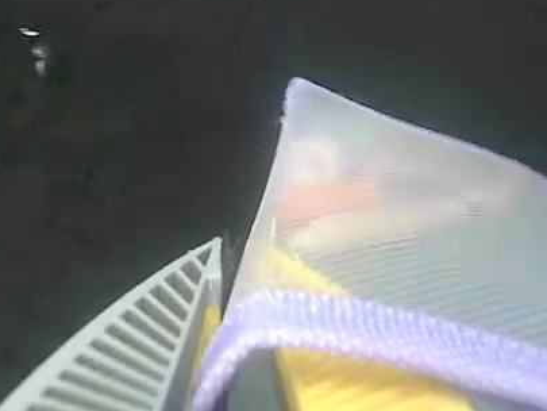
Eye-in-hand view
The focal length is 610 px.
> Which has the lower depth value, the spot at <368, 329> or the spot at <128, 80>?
spot at <368, 329>
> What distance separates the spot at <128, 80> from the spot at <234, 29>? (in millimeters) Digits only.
54
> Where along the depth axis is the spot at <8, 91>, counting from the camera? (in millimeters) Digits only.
271
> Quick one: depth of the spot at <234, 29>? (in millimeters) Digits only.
283
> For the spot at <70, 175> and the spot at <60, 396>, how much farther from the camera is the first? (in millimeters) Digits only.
185
